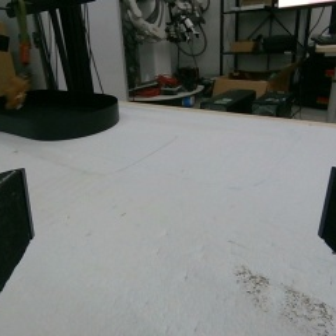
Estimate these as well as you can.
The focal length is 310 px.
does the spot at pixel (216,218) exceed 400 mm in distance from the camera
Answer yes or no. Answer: no
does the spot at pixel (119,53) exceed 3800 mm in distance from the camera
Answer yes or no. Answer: no
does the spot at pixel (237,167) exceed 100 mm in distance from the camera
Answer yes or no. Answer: yes
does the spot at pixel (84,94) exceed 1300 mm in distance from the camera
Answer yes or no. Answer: no
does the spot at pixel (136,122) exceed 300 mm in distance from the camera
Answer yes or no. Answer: yes
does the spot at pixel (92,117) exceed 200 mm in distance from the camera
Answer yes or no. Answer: yes
